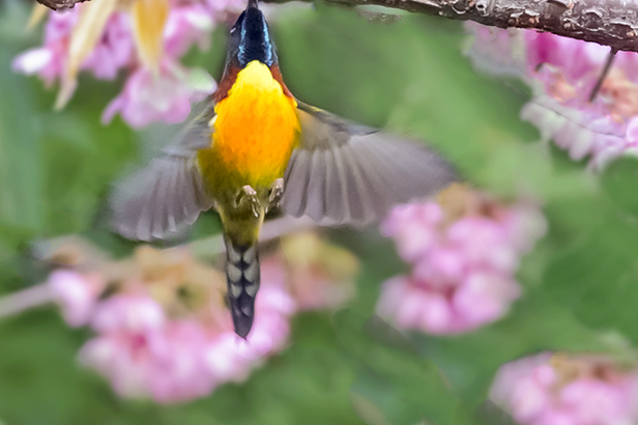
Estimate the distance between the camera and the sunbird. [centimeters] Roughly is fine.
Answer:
42 centimetres
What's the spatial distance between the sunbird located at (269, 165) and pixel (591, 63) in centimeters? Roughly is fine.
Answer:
12 centimetres
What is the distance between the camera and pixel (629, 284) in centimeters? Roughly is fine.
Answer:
40 centimetres
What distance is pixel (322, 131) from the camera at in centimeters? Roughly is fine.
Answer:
42 centimetres
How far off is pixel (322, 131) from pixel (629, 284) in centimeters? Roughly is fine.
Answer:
11 centimetres
